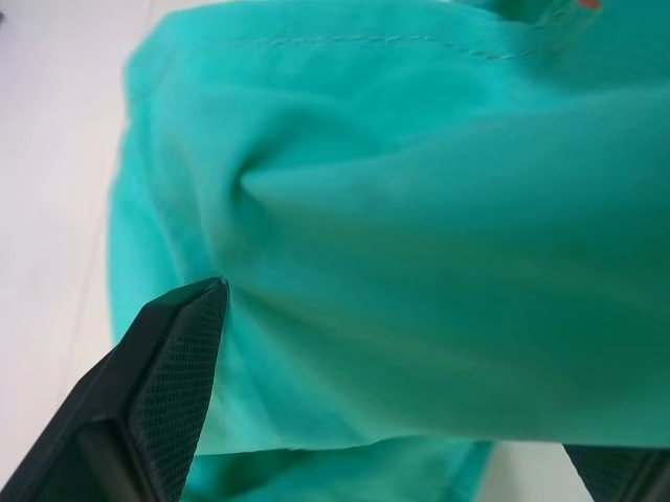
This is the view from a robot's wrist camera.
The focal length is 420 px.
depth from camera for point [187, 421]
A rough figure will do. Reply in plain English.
Close to 3 inches.
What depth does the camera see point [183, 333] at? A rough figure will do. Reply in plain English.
About 3 inches from the camera.
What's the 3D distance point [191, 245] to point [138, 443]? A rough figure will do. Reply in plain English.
2 inches
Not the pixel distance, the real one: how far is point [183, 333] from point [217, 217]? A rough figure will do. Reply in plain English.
They're about 1 inch apart.
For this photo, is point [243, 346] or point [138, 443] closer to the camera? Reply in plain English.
Point [138, 443] is closest.
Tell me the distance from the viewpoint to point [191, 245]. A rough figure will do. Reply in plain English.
Somewhere near 4 inches.
